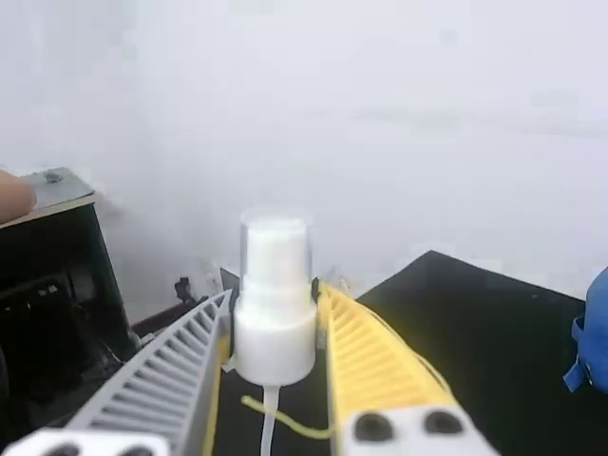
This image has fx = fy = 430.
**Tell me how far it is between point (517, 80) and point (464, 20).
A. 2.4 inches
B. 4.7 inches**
B

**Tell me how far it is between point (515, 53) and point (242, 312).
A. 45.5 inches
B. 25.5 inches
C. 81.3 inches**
B

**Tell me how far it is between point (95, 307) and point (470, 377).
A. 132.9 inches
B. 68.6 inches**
B

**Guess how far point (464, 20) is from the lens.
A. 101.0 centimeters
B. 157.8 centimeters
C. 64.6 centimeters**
C

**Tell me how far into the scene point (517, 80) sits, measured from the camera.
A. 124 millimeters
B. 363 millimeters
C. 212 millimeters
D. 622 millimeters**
D

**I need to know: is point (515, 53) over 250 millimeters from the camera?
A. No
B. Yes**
B

